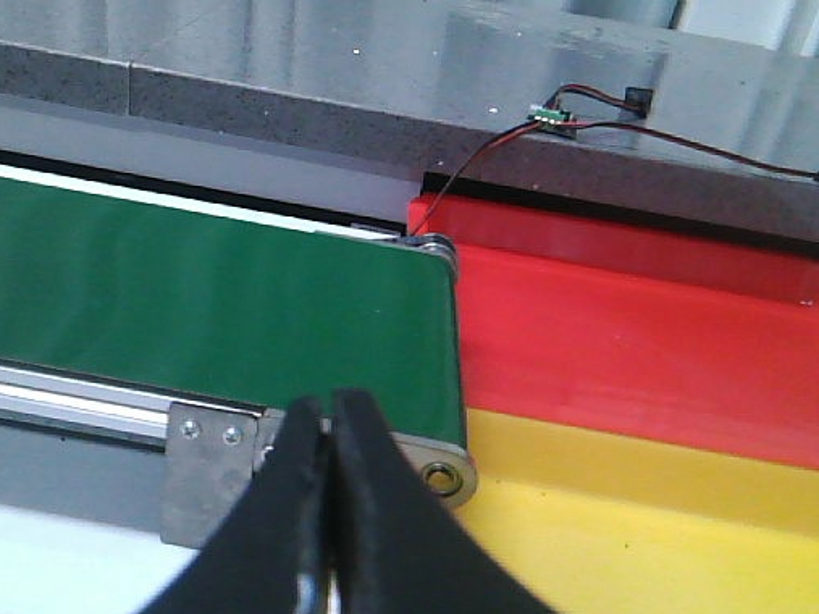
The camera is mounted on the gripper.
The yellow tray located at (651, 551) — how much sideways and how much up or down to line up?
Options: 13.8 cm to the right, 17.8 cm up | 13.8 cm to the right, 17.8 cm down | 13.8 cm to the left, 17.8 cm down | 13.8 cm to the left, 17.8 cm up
13.8 cm to the right, 17.8 cm down
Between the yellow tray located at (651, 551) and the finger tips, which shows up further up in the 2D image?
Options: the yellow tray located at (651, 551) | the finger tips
the finger tips
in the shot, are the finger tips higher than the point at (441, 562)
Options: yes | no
yes
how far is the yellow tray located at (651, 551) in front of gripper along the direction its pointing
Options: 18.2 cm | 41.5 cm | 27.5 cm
18.2 cm
